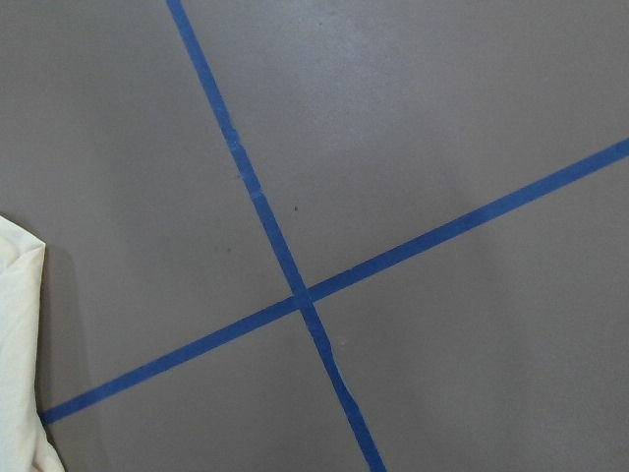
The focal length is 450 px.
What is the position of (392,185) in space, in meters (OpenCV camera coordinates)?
(0.051, -0.033, 0.301)

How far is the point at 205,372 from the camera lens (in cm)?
31.1

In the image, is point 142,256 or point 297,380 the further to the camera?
point 142,256

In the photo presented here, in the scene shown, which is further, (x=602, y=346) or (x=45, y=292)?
(x=45, y=292)

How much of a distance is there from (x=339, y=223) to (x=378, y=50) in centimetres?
12.1

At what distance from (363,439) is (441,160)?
0.187m

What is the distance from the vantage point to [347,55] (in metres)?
0.313

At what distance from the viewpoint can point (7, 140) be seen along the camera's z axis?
352mm

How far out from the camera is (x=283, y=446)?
0.980 ft

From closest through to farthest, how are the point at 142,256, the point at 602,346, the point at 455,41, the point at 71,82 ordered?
the point at 602,346 < the point at 455,41 < the point at 142,256 < the point at 71,82

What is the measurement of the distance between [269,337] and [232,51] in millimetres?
204

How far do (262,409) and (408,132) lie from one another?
0.683ft

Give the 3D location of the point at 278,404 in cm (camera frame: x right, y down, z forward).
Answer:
(-2.5, 11.3, 30.1)

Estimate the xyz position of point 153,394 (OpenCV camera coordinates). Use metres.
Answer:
(-0.112, 0.111, 0.316)

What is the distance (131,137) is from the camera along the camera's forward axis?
0.335m

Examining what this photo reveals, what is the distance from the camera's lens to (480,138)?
0.294 m

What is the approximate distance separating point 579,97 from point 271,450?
0.989 feet

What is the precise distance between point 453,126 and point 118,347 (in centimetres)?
27.6

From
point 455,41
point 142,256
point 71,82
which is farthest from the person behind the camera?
point 71,82

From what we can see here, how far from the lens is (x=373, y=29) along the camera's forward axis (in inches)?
12.25

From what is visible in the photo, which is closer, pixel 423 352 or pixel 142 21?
pixel 423 352

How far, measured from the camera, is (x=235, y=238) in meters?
0.315

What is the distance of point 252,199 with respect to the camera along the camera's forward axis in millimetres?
316
